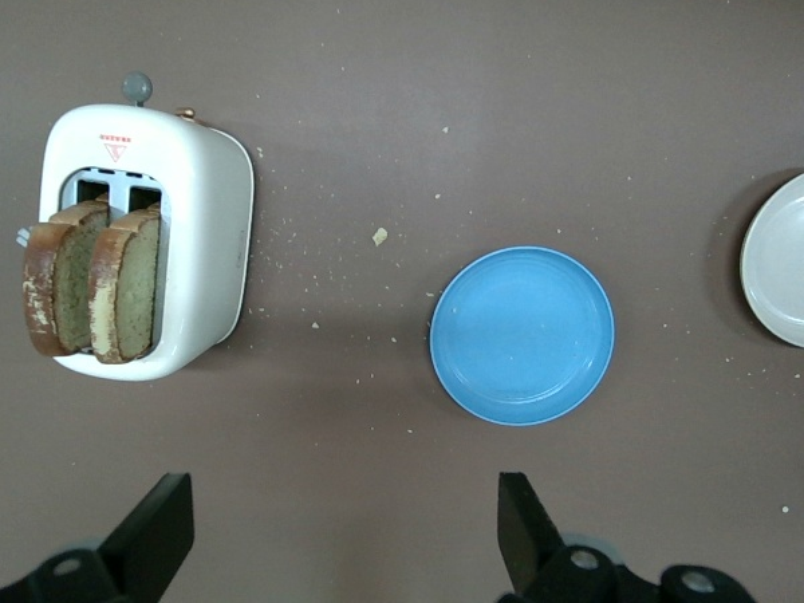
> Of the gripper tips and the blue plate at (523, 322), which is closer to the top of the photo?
The blue plate at (523, 322) is closer to the top edge than the gripper tips.
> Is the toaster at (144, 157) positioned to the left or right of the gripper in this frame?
Left, I think.
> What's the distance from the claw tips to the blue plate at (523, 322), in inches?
approx 17.4in
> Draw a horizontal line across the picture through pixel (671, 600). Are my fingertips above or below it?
In the picture, the fingertips are above pixel (671, 600).
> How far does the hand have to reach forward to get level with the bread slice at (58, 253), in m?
Looks like 0.184m.
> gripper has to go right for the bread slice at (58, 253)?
No
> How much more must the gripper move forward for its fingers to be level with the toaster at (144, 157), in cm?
24.3cm along the approach axis.
